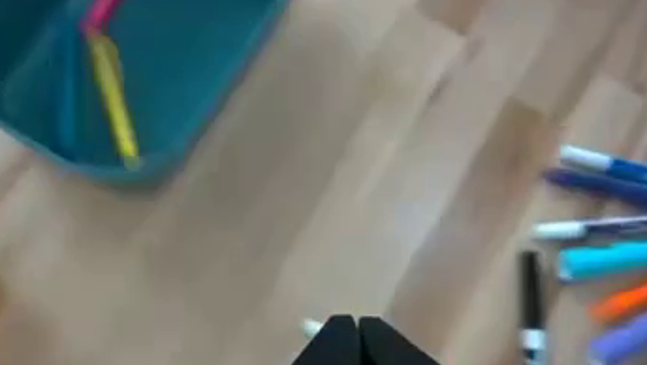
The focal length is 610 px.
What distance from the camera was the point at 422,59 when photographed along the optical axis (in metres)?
0.407

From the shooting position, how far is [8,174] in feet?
1.170

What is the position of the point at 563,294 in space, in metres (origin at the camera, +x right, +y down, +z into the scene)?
(0.145, 0.068, 0.367)

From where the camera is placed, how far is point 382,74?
401mm

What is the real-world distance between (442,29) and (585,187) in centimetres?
13.8

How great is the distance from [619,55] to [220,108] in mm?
268

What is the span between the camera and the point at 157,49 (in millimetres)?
389

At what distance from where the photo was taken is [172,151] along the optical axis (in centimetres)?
31.2

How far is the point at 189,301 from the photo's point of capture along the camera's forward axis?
34.4cm

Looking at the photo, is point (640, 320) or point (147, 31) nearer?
point (640, 320)

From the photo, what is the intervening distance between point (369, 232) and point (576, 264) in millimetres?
123

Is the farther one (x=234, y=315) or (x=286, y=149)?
(x=286, y=149)

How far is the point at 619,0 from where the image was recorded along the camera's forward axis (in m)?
0.436

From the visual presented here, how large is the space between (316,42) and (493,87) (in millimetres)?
118

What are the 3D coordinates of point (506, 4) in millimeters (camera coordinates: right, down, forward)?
(123, -119, 426)

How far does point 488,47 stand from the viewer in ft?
1.360

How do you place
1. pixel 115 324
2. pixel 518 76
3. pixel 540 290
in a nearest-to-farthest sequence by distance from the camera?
pixel 115 324 < pixel 540 290 < pixel 518 76

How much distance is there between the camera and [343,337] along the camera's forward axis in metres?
0.094

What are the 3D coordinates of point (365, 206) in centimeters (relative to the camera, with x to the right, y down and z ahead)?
(2.5, 1.5, 37.3)

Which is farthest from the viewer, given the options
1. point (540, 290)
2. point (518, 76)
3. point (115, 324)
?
point (518, 76)

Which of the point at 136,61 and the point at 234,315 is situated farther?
the point at 136,61

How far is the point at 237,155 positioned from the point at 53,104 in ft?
0.372
